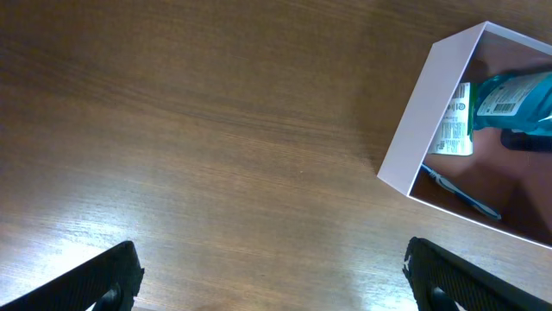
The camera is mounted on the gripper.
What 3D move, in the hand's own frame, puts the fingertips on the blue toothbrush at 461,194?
26.0 cm right, 14.9 cm down, 25.8 cm forward

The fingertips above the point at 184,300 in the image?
Yes

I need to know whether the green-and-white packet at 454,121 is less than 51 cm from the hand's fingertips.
Yes

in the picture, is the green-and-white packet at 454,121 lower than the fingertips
No

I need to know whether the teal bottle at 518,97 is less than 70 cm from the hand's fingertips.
Yes

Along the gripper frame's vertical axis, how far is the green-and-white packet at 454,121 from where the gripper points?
3.9 cm down

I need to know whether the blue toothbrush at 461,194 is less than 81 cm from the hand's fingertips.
Yes

